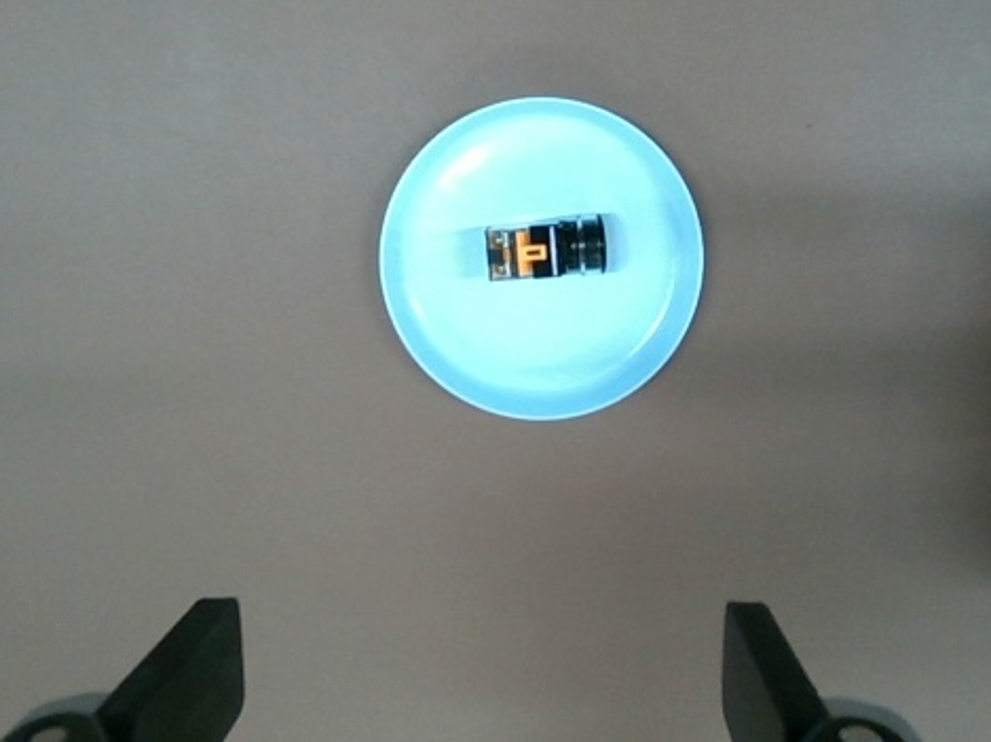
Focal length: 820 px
[request] How big a vertical shift, in the gripper's frame, aims the gripper at the orange switch near <544, 250>, in metres? Answer in JSON. Positive means down.
[reply] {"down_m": -0.084}
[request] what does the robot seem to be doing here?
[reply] picking up or placing a small part
[request] Give the along-axis distance from the fingertip plane to the orange switch near <544, 250>. I need it in metres. Answer in JSON.
[reply] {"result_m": 0.293}
[request] Determine if the orange switch near <544, 250> is positioned left of the end effector. Answer in JSON.
[reply] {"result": false}
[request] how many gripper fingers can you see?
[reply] two
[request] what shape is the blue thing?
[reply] it's round, like a shallow plate.
